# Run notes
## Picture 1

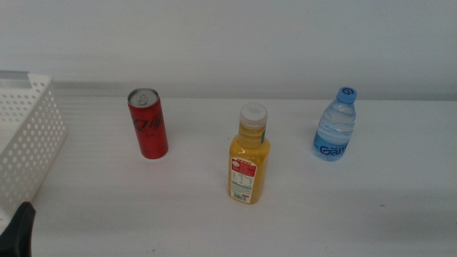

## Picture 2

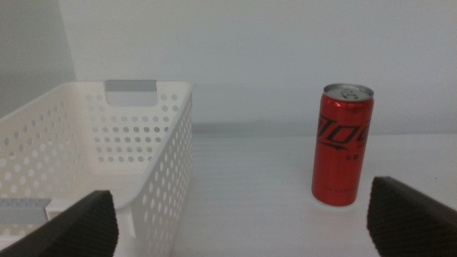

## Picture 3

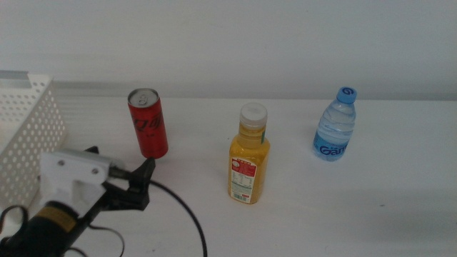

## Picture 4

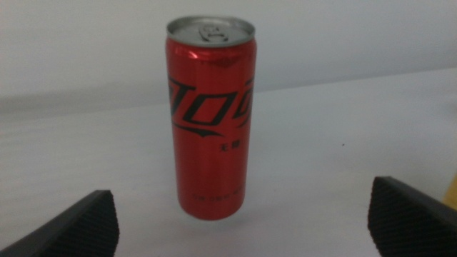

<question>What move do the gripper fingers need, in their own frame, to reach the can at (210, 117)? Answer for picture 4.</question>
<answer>To get to the can at (210, 117): 1.5 cm left, 0.3 cm up and 8.9 cm forward.</answer>
